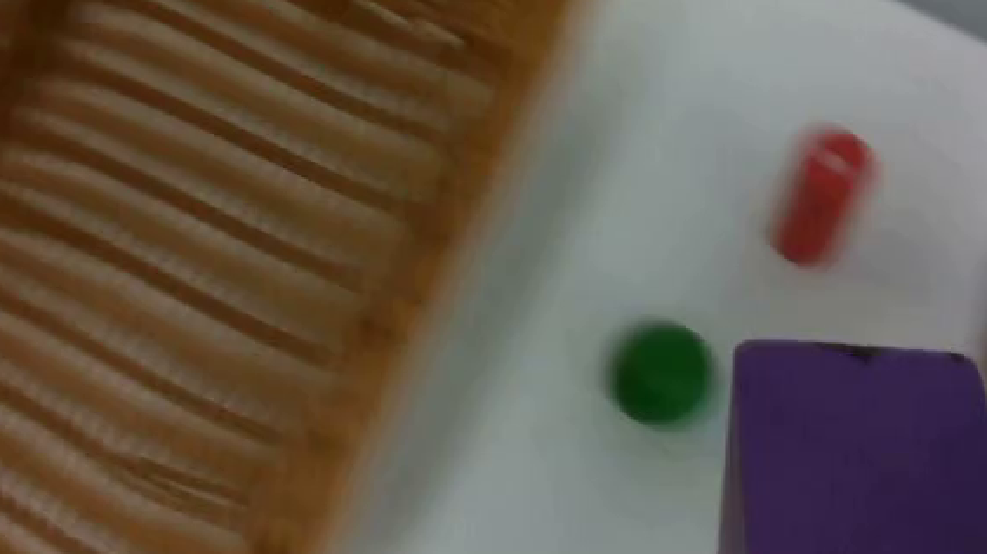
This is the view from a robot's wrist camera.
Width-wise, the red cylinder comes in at 3 cm.
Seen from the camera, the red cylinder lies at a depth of 43 cm.
